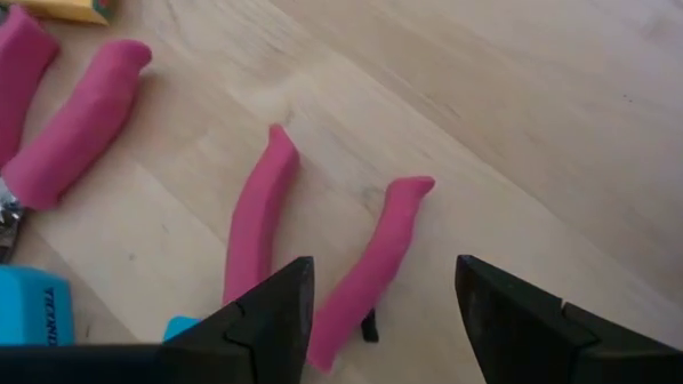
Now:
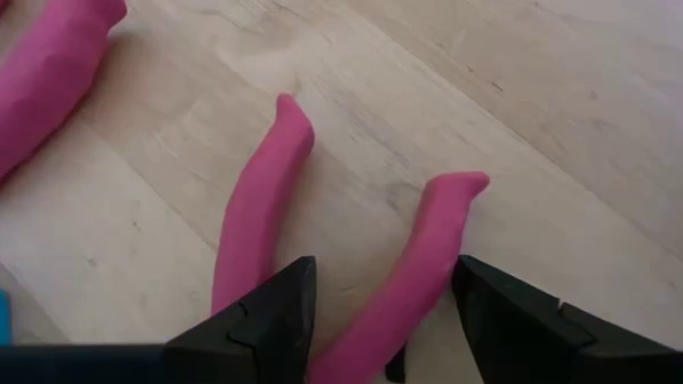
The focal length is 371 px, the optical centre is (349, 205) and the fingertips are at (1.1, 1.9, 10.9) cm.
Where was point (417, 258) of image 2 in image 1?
[380, 244]
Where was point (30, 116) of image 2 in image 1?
[84, 145]
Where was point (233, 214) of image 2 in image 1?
[237, 219]
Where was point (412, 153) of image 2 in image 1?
[380, 164]
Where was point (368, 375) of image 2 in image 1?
[344, 336]
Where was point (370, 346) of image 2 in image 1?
[345, 317]
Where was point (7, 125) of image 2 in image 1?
[68, 153]
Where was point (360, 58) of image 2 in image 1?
[340, 90]
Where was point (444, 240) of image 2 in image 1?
[398, 230]
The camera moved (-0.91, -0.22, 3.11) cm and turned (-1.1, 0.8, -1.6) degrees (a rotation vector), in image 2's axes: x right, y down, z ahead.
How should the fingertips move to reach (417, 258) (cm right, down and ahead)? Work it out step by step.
Same point in image 1: (380, 244)
Lens distortion: small
Corrected for the turn = (380, 244) rotated by (1.1, -0.8, 1.6) degrees = (374, 238)
Shift in x = 374 − 417 = -43 px
Pixels from centre = 374 − 349 = 25 px
Depth = (focal length × move right − pixels from centre × move ahead) / shift = (371 × (-0.91) − 25 × 3.11) / (-43) = (-337.61 − 77.75) / (-43) = -415.36 / (-43) = 9.7 cm
Right of the camera = (x − centre x) × depth / focal length = (417 − 349) × 9.7 / 371 = 1.8 cm
Down from the camera = (y − centre y) × depth / focal length = (258 − 205) × 9.7 / 371 = 1.4 cm
Offset = (right, down, depth) − fingertips = (1.8, 1.4, 9.7) − (1.1, 1.9, 10.9) = (0.7, -0.5, -1.2) cm
Between the fingers? yes
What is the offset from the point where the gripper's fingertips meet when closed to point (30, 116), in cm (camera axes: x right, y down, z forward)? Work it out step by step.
Same point in image 1: (84, 145)
Lens distortion: small
Corrected for the turn = (84, 145) rotated by (1.1, -0.8, 1.6) degrees = (77, 129)
Shift in x = 77 − 30 = 47 px
Pixels from centre = 77 − 349 = -272 px
Depth = (focal length × move right − pixels from centre × move ahead) / shift = (371 × (-0.91) − (-272) × 3.11) / 47 = (-337.61 − (-845.92)) / 47 = 508.31 / 47 = 10.8 cm
Right of the camera = (x − centre x) × depth / focal length = (30 − 349) × 10.8 / 371 = -9.3 cm
Down from the camera = (y − centre y) × depth / focal length = (116 − 205) × 10.8 / 371 = -2.6 cm
Offset = (right, down, depth) − fingertips = (-9.3, -2.6, 10.8) − (1.1, 1.9, 10.9) = (-10.4, -4.5, -0.1) cm
Between the fingers? no
